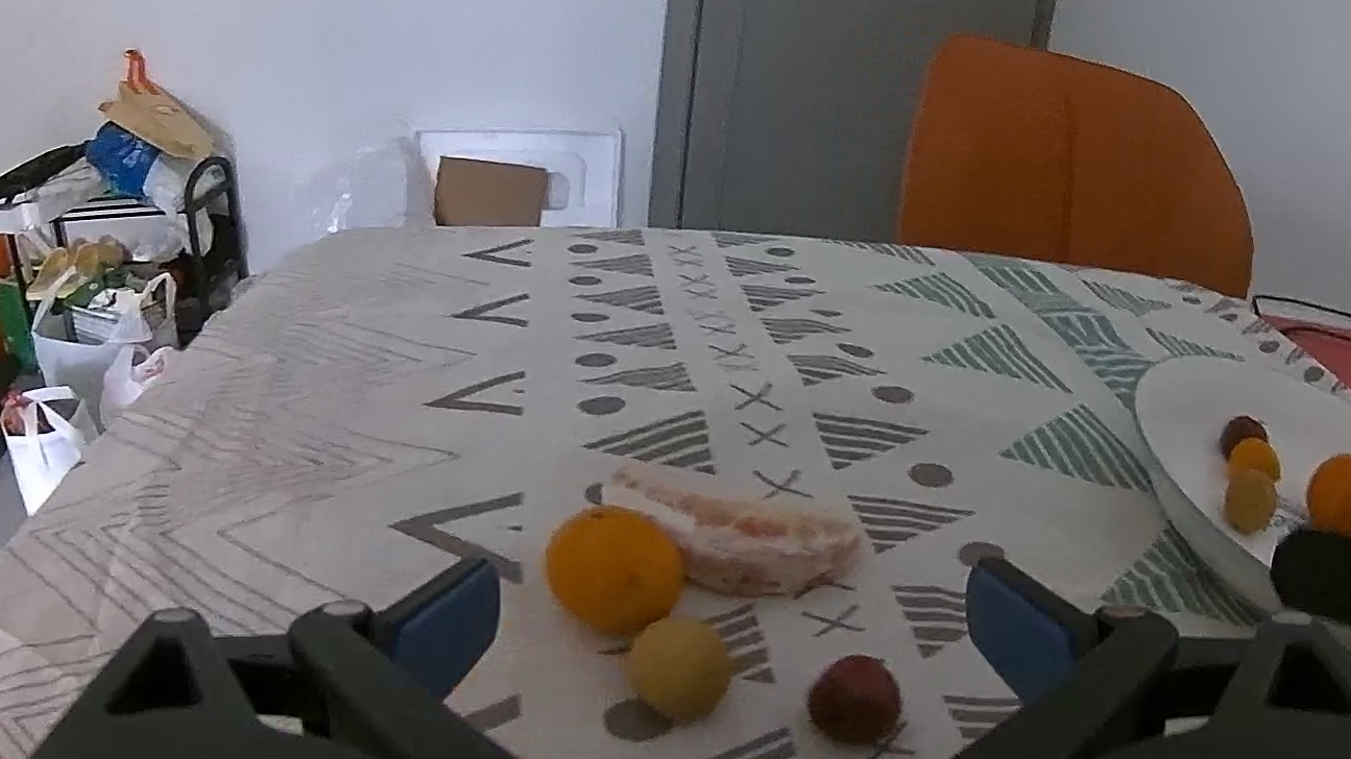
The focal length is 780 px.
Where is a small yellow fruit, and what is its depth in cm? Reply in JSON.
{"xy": [677, 666], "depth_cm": 18.4}
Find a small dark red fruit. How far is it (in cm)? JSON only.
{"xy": [854, 698], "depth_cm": 18.1}
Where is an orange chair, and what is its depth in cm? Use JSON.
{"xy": [1068, 166], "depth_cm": 79.1}
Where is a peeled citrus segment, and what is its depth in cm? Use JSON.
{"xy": [745, 541], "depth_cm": 22.8}
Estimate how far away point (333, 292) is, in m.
0.38
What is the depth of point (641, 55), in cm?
152.0
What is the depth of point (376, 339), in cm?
34.1
